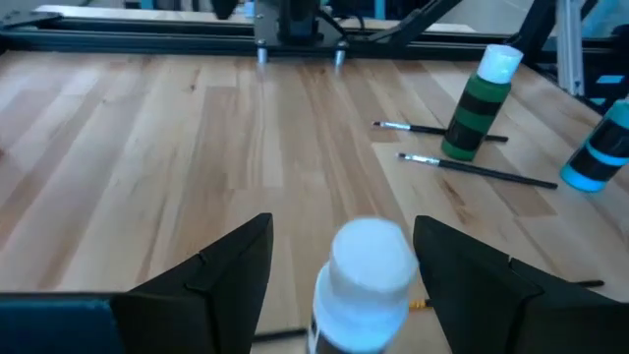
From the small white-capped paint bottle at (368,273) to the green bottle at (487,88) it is 0.226 metres.
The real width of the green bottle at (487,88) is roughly 0.032 metres.
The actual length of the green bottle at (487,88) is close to 0.101 metres.
